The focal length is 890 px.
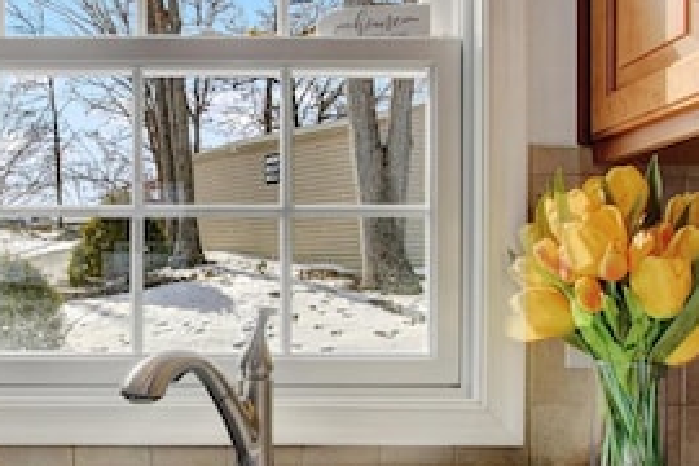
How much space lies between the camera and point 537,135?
4.82ft

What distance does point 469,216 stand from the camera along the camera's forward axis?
58.1 inches

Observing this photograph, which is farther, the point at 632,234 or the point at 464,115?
the point at 464,115

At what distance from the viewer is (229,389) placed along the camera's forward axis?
3.98 ft

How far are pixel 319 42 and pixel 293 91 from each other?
0.29 feet

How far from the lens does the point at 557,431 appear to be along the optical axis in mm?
1431

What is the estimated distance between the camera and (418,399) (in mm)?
1425

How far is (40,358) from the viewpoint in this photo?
1.38m

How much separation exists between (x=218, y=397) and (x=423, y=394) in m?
0.38

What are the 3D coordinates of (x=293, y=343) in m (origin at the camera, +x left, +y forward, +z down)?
(0.09, 1.46, 0.18)

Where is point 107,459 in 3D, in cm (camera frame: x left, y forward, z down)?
(38, 132, 35)

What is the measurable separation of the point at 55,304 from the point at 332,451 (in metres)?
0.51

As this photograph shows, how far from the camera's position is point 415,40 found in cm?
150

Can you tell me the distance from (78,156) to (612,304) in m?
0.85

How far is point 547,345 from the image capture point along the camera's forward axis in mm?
1439

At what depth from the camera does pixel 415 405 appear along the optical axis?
1411 mm

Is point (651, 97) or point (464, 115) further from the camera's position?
point (464, 115)

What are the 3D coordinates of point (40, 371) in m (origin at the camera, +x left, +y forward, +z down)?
(0.50, 1.37, 0.22)

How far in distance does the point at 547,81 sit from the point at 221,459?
78cm

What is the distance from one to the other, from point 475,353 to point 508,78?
1.41 ft
